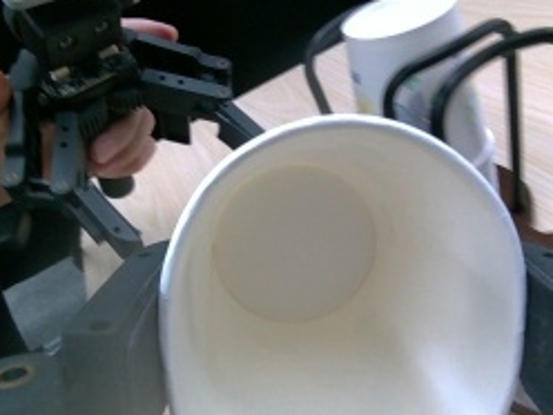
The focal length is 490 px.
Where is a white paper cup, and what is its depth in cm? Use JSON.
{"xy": [342, 284], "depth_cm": 15.4}
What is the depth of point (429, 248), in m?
0.110
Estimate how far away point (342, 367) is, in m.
0.122
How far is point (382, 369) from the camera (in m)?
0.114
